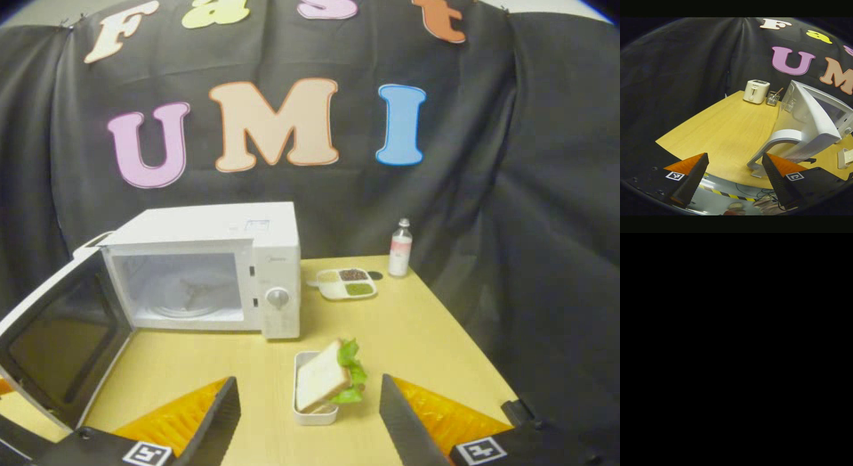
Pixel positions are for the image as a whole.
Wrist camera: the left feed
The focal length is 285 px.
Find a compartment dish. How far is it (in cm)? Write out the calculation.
Pixel: (345, 282)
Endpoints: (316, 286), (374, 282)
Size in the image = √((374 − 316)² + (286 − 282)²) = 58 px
Real size ≈ 16.7 cm
Distance from the camera = focal length × real size / size in the image = 285 × 16.7 / 58 = 82.1 cm
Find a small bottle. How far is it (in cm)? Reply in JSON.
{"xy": [400, 251], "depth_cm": 80.0}
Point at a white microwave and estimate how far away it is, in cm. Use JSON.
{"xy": [210, 266], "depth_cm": 78.4}
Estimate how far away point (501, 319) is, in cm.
85.7
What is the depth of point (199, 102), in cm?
65.4
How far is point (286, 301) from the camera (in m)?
0.531
